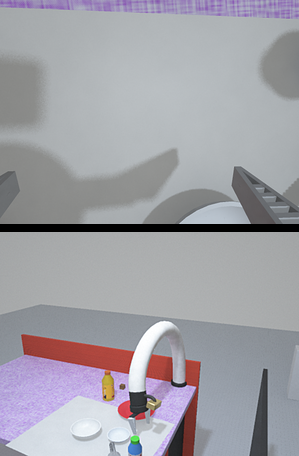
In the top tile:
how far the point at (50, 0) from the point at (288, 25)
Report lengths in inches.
Approximately 6.2 inches.
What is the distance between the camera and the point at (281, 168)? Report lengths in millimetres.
Approximately 171 millimetres.
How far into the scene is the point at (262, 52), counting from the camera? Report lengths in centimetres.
Approximately 15.6 centimetres.
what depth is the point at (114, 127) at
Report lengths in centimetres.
Approximately 14.3 centimetres.
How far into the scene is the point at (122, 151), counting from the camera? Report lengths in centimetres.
Approximately 14.6 centimetres.
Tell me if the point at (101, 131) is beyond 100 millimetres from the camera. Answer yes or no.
Yes.
